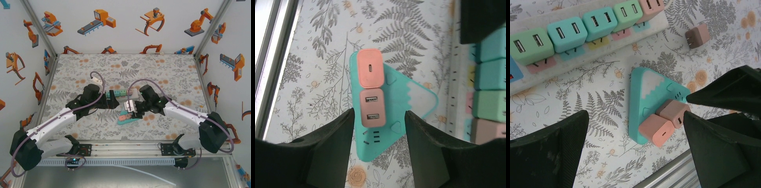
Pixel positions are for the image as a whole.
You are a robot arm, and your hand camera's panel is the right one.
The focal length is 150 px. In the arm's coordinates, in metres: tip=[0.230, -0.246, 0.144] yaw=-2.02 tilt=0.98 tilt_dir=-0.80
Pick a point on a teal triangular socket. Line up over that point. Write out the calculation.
Teal triangular socket: at (645, 94)
Where the gripper would land: (600, 106)
Offset right in the picture ~ 0.061 m
Offset up in the picture ~ 0.021 m
Picture right, in the arm's axes = (cos(yaw), sin(yaw)) = (cos(-2.02), sin(-2.02)) = (-0.434, -0.901)
Picture up, in the arm's axes = (-sin(yaw), cos(yaw)) = (0.901, -0.434)
Move = offset right * picture right + offset up * picture up = 0.061 * (-0.434, -0.901) + 0.021 * (0.901, -0.434) = (-0.008, -0.064) m
Goal = tip + move = (0.230, -0.246) + (-0.008, -0.064) = (0.222, -0.310) m
Length of the move = sqrt((-0.008)**2 + (-0.064)**2) = 0.064 m
Lined up before the move (within 0.02 m)? 0.064 >= 0.02, so no
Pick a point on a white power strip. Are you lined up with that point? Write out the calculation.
White power strip: at (588, 49)
Where the gripper would land: (600, 106)
Offset right in the picture ~ -0.029 m
Offset up in the picture ~ 0.087 m
Picture right, in the arm's axes = (cos(yaw), sin(yaw)) = (cos(-2.02), sin(-2.02)) = (-0.434, -0.901)
Picture up, in the arm's axes = (-sin(yaw), cos(yaw)) = (0.901, -0.434)
Move = offset right * picture right + offset up * picture up = -0.029 * (-0.434, -0.901) + 0.087 * (0.901, -0.434) = (0.091, -0.012) m
Goal = tip + move = (0.230, -0.246) + (0.091, -0.012) = (0.321, -0.258) m
Length of the move = sqrt(0.091**2 + (-0.012)**2) = 0.092 m
Lined up (within 0.02 m)? 0.092 >= 0.02, so no
